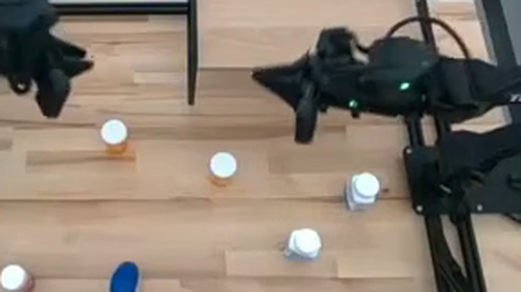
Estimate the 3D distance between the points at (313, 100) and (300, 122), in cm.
3.2
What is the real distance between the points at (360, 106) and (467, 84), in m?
0.127
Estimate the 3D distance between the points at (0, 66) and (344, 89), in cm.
42.3
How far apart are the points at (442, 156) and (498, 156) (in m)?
0.081
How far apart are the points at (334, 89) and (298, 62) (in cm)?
6.8
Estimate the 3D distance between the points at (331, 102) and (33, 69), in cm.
37.9
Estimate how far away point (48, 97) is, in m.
0.675
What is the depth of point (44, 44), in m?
0.763
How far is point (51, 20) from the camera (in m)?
0.684
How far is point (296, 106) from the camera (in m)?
0.698
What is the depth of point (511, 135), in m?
0.852
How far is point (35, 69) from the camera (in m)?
0.711
